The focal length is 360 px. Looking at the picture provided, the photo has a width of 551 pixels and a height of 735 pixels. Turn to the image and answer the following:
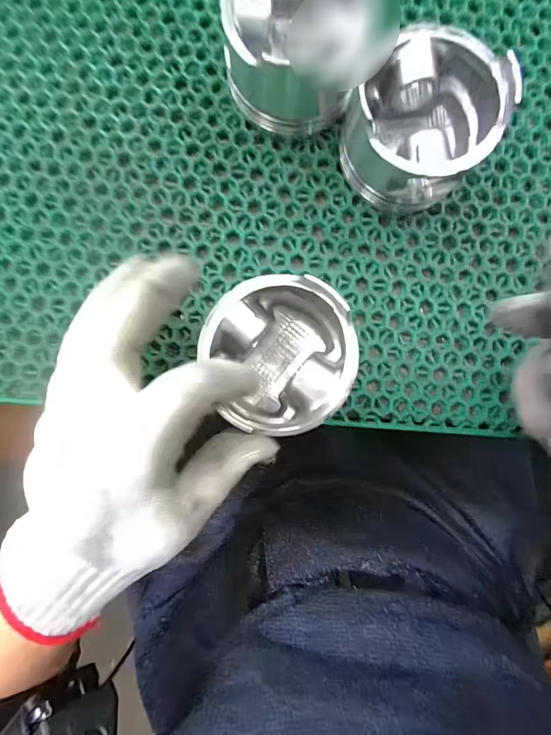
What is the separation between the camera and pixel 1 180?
0.222 meters

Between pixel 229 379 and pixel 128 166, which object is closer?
pixel 229 379

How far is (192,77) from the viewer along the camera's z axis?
227 millimetres

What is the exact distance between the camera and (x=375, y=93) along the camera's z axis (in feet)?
0.682

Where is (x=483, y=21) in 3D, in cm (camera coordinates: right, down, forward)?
(13.4, -22.4, 23.5)

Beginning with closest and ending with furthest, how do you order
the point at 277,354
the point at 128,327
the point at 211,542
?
the point at 128,327 → the point at 277,354 → the point at 211,542

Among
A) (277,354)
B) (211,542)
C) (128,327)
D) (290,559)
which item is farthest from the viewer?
(211,542)

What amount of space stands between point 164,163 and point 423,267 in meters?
0.174

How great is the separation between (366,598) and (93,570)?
173 millimetres

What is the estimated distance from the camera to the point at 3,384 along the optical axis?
216mm

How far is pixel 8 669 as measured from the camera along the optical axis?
166 millimetres

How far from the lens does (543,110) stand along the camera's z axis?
0.763 feet

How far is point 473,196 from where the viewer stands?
0.758ft

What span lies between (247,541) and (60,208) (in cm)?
29.1

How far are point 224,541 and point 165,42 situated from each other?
1.255 ft

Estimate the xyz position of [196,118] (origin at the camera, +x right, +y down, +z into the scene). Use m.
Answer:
(-0.049, -0.156, 0.227)

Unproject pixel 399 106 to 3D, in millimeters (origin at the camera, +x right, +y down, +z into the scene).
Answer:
(70, -149, 207)

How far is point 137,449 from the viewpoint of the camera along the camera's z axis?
0.456ft

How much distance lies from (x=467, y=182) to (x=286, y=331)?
0.151 meters

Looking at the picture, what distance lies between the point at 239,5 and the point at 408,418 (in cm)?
24.3

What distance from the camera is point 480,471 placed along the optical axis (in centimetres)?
40.6

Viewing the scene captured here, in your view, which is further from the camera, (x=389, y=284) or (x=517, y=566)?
(x=517, y=566)

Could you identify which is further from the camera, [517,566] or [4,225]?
[517,566]
